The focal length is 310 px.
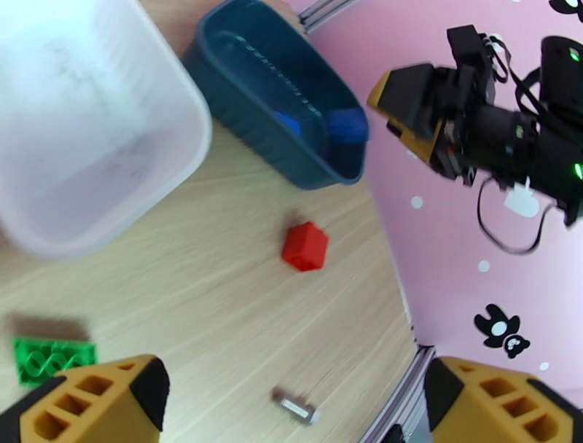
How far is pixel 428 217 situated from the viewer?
51.9 cm

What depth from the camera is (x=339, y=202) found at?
412 mm

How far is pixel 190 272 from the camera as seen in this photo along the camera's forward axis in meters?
0.239

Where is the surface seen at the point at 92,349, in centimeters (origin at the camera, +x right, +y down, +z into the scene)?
(-12.8, 7.7, 15.0)

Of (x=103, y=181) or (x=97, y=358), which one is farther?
(x=103, y=181)

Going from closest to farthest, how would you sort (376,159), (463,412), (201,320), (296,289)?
(463,412), (201,320), (296,289), (376,159)

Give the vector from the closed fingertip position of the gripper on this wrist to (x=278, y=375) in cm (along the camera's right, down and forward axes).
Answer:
(-1.8, 9.5, 18.4)

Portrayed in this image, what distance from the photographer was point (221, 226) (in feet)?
0.890

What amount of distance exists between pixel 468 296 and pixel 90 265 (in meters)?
0.584

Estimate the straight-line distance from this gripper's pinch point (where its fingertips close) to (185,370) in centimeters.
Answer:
16.3

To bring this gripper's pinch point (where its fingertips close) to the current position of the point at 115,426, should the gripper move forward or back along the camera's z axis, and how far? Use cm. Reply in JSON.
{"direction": "back", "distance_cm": 3.8}

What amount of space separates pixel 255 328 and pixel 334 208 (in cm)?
19.5

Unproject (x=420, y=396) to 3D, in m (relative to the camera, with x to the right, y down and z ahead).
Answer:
(0.239, 0.315, 0.471)

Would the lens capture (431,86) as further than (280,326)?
No

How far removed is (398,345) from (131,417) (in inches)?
18.52

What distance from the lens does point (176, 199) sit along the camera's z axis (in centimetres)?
24.3

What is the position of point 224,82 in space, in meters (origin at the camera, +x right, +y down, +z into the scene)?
(-0.059, -0.123, 0.234)

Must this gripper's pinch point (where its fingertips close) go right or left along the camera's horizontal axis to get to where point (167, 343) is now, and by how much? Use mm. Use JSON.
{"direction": "left", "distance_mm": 100}

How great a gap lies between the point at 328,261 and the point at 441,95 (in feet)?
0.774

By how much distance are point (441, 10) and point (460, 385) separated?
1.857 ft

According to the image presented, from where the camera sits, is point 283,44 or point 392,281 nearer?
point 283,44

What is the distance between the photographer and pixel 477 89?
0.182 meters

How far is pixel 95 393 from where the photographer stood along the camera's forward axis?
0.211ft

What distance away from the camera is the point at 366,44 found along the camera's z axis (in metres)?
0.488

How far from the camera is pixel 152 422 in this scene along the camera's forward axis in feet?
0.236

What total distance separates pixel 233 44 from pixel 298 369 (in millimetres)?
385

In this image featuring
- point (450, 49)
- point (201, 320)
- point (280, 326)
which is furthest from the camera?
point (450, 49)
